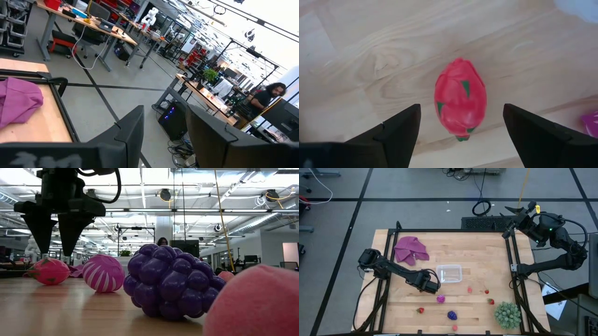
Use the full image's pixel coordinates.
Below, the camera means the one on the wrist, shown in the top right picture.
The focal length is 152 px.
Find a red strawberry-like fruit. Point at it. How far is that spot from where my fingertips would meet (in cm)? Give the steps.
Where the fingertips would meet: pixel (463, 112), depth ≈ 11.0 cm
Red strawberry-like fruit: pixel (459, 103), depth ≈ 11.9 cm
Forward = object depth - fingertip depth = 11.9 - 11.0 = 0.9 cm
Right of the fingertips ≈ -0.2 cm
Down from the fingertips ≈ -0.5 cm
Total distance = √(forward² + right² + down²) = √(0.9² + (-0.2)² + (-0.5)²) = 1.0 cm
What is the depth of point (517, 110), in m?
0.09
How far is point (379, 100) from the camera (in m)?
0.18
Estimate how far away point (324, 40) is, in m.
0.17
